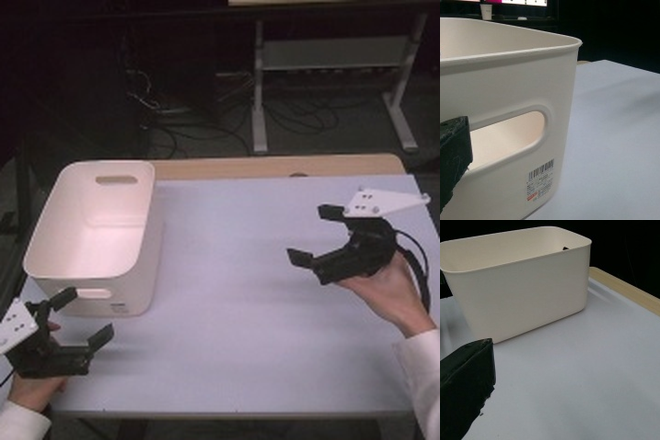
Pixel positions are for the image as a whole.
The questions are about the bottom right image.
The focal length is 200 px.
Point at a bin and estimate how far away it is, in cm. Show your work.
Pixel: (525, 280)
Endpoints: (453, 295), (588, 273)
Size in the image = √((588 - 453)² + (295 - 273)²) = 137 px
Actual size ≈ 23.7 cm
Distance = focal length · actual size / size in the image = 200 · 23.7 / 137 = 34.6 cm
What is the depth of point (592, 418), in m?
0.257
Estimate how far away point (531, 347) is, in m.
0.366
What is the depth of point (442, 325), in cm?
42.4
